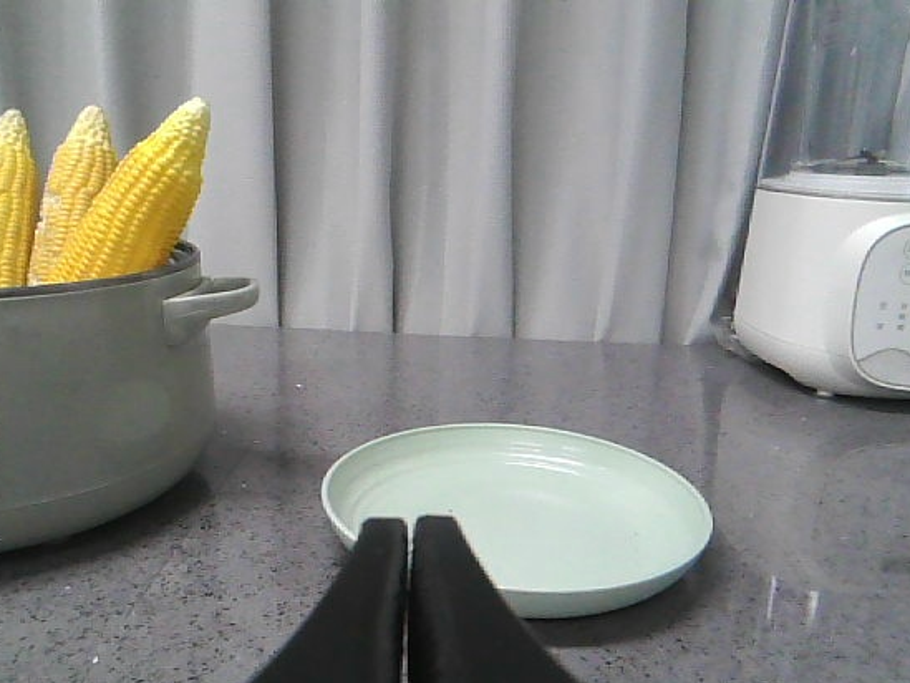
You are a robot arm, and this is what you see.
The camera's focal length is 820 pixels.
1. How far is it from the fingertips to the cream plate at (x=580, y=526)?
Around 33.1 centimetres, I'd say.
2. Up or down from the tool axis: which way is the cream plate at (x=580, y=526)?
Go down.
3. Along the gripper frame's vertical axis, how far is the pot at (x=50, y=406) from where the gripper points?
Shift 7.8 centimetres down.
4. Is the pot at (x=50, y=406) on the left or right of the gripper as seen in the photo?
left
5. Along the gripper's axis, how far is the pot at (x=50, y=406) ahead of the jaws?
About 24.2 centimetres.
